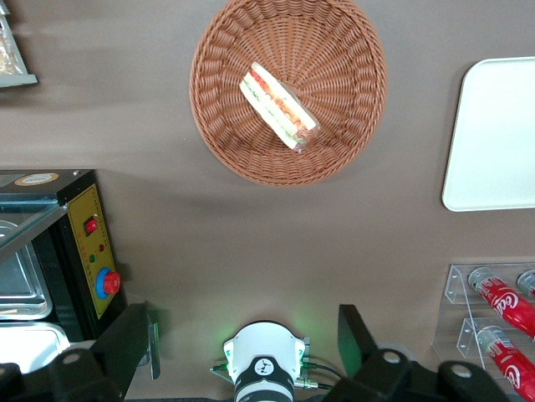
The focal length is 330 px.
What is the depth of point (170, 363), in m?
0.784
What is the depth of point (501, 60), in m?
0.509
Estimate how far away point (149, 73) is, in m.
0.517
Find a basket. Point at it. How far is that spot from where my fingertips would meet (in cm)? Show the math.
Where the fingertips would meet: at (245, 309), depth ≈ 16.3 cm
Basket: at (220, 126), depth ≈ 53.0 cm
Ahead = object depth - fingertip depth = 53.0 - 16.3 = 36.7 cm
Right of the fingertips ≈ -6.9 cm
Down from the fingertips ≈ -18.2 cm
Straight-line distance = sqrt(ahead^2 + right^2 + down^2) = sqrt(36.7^2 + (-6.9)^2 + (-18.2)^2) = 41.5 cm
